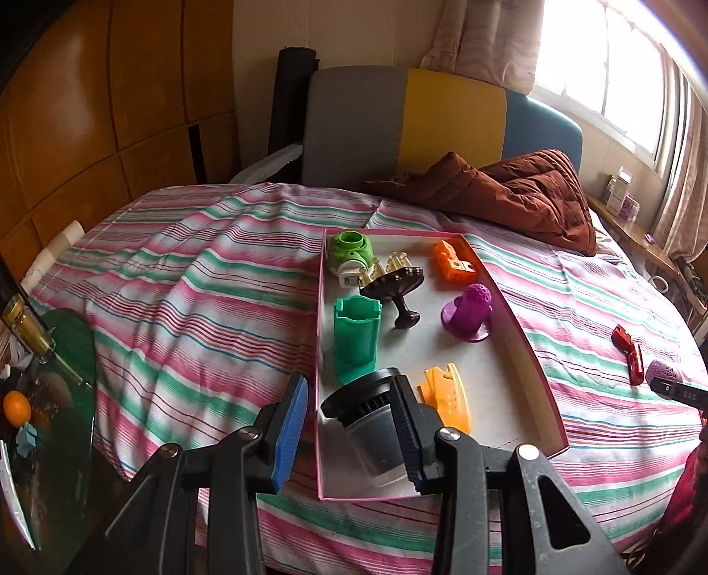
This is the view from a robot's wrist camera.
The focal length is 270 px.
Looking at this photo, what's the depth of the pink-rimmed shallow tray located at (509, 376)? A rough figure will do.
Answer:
About 22 centimeters.
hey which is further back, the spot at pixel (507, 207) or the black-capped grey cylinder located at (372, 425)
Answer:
The spot at pixel (507, 207).
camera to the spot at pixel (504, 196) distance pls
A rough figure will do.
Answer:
About 40 centimeters.
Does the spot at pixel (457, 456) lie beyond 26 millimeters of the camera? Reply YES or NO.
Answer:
YES.
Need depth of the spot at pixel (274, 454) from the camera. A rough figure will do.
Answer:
About 7 centimeters.
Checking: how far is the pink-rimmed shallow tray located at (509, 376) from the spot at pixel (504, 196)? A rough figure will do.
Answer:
About 34 centimeters.
